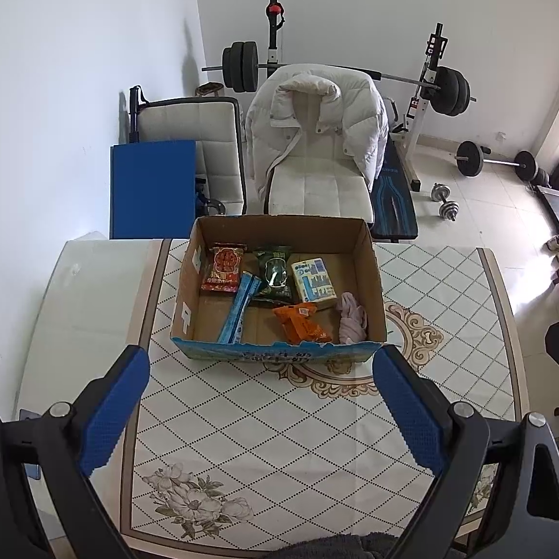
Q: Point to the blue strip packet, then give the depth in cm. Format: JSON
A: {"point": [239, 307], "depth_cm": 53}
Q: Locate the patterned table with one point. Format: JSON
A: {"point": [257, 423]}
